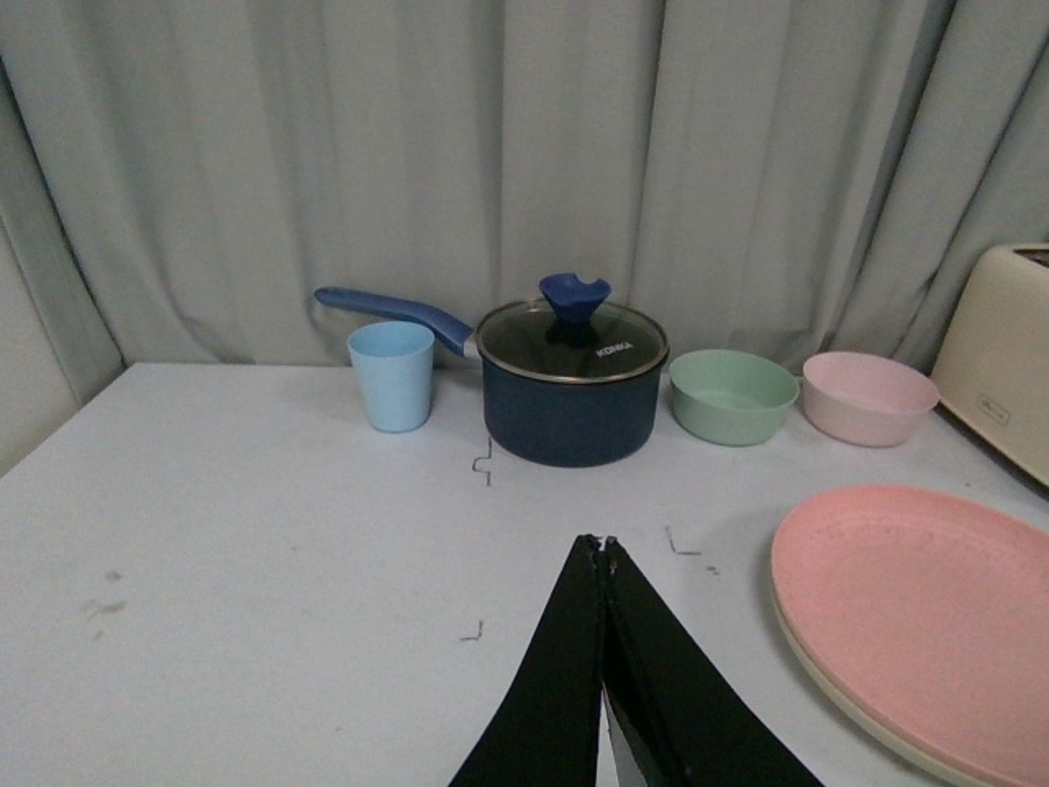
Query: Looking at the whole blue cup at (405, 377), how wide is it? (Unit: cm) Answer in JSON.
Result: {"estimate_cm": 6.7}
